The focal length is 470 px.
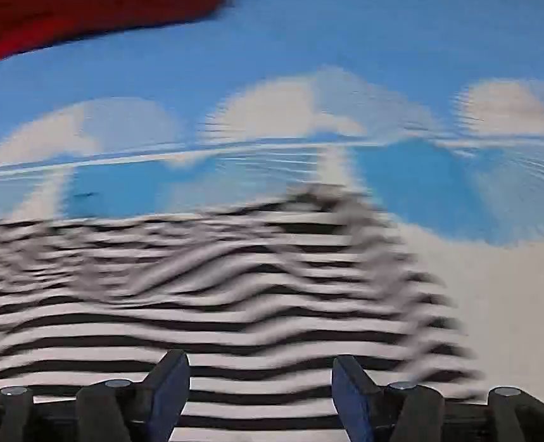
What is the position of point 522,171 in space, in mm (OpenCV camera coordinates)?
(254, -53, 433)

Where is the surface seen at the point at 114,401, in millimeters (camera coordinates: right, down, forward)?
(-31, 35, 85)

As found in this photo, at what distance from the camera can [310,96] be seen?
1.859 ft

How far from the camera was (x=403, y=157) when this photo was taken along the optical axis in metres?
0.461

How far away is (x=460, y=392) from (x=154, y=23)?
833 millimetres

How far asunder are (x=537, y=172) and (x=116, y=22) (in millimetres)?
776

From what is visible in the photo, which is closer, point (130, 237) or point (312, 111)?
point (130, 237)

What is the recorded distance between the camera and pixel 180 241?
0.334 meters

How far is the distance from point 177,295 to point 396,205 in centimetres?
21.4

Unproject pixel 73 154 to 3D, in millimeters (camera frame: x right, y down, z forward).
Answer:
(-235, -82, 523)

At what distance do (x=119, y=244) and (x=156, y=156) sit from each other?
182 millimetres

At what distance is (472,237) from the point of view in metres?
0.372

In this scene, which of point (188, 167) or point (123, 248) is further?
point (188, 167)

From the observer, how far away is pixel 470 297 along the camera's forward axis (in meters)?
0.327

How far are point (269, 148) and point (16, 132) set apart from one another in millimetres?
370

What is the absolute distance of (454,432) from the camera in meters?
0.082

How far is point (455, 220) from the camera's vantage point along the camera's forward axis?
1.277 ft

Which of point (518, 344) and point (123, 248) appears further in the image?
point (123, 248)

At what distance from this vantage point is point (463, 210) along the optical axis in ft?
1.303

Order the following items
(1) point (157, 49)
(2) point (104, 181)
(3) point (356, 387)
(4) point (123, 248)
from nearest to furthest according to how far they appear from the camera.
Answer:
1. (3) point (356, 387)
2. (4) point (123, 248)
3. (2) point (104, 181)
4. (1) point (157, 49)

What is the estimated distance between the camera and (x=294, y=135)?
0.504 metres

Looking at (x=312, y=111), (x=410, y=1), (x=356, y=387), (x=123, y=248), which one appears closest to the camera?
(x=356, y=387)

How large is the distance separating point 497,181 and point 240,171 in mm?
253
